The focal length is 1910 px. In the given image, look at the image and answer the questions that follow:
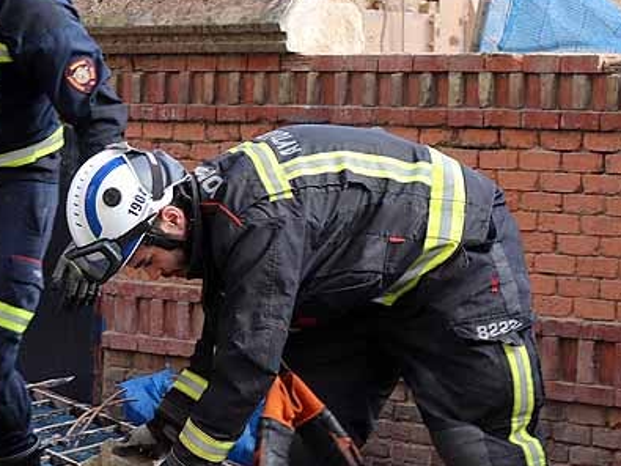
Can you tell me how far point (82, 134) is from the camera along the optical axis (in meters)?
5.82

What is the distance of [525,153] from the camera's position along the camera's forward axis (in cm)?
701

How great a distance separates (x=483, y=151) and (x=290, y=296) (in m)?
2.36

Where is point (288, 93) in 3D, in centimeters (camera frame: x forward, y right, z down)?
(778, -9, -56)

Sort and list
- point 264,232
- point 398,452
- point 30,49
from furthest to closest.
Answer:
point 398,452
point 30,49
point 264,232

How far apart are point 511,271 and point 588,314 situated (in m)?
1.48

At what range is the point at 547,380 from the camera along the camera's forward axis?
6.90 meters

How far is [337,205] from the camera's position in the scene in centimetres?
515

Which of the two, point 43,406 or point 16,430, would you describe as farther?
point 43,406

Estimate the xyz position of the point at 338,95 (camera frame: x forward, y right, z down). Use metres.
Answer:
(7.60, 0.11, -0.55)

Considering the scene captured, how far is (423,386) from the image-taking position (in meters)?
5.41

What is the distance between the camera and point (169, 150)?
825 cm

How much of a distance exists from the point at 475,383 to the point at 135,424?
2636 millimetres

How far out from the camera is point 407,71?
7368mm

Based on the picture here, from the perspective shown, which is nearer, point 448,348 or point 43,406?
point 448,348

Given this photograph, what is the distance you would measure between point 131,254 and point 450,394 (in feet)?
3.41

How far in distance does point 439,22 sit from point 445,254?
381 inches

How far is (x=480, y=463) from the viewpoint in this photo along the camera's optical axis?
17.3ft

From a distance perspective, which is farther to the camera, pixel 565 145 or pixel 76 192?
pixel 565 145

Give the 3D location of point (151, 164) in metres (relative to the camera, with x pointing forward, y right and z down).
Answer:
(5.01, -0.41, -0.18)

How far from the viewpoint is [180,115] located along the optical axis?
8.20 metres

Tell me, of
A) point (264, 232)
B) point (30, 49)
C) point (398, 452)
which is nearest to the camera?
point (264, 232)

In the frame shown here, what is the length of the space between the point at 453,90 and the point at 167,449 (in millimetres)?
2255
